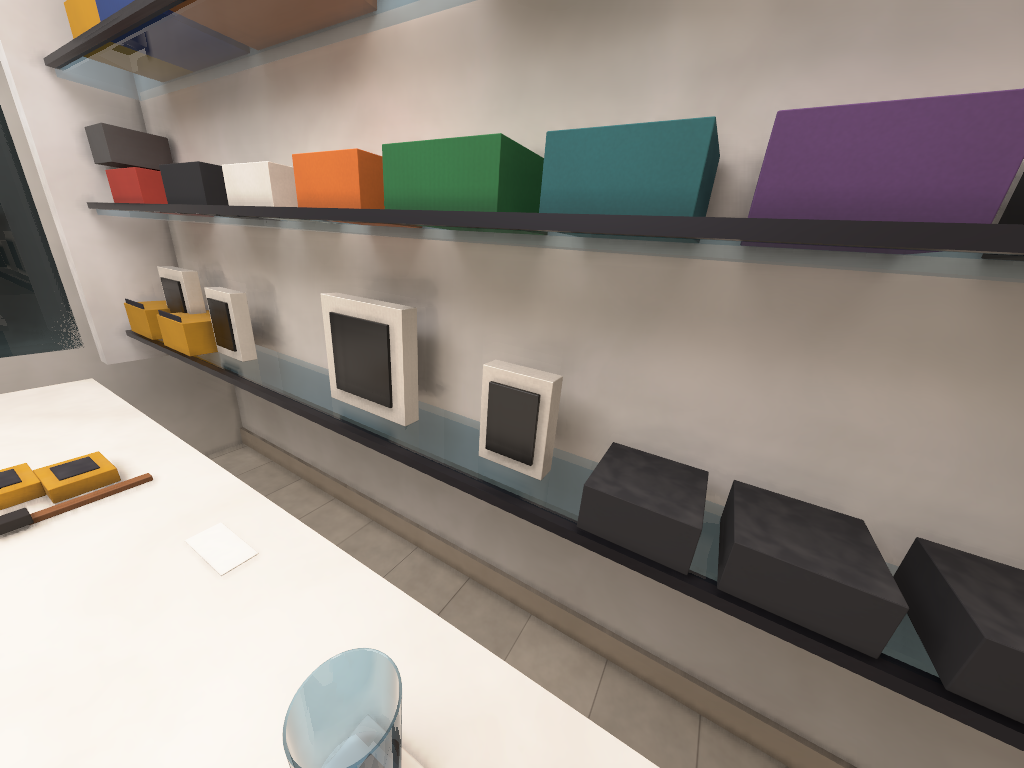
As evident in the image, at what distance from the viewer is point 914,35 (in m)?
0.450

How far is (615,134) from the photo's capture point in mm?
477

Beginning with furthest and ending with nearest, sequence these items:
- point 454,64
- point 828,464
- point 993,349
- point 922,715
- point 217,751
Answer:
point 922,715, point 454,64, point 828,464, point 993,349, point 217,751

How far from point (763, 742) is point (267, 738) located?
4.764ft

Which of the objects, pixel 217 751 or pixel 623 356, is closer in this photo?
pixel 217 751

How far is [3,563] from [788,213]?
1293mm

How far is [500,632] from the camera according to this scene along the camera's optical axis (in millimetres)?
1417

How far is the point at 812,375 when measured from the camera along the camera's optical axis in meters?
0.591

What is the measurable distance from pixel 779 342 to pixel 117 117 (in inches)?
93.18

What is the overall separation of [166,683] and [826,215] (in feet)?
3.226

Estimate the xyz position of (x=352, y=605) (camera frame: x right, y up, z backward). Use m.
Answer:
(-0.260, -0.361, -0.585)

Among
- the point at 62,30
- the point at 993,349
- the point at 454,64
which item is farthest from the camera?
the point at 62,30

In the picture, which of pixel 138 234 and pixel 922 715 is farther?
pixel 138 234

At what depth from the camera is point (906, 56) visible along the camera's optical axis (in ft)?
1.499

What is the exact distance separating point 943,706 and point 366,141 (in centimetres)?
142.4

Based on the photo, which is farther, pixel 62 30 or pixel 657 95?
pixel 62 30

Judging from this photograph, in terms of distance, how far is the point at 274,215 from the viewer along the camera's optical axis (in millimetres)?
812

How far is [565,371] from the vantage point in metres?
0.814

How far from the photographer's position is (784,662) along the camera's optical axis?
1039 mm

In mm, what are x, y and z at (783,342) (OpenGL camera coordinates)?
(452, 69, -599)

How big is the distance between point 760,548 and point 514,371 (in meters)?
0.474

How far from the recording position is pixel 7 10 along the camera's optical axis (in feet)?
3.823

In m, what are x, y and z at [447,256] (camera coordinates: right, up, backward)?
(-0.160, 0.317, -0.894)
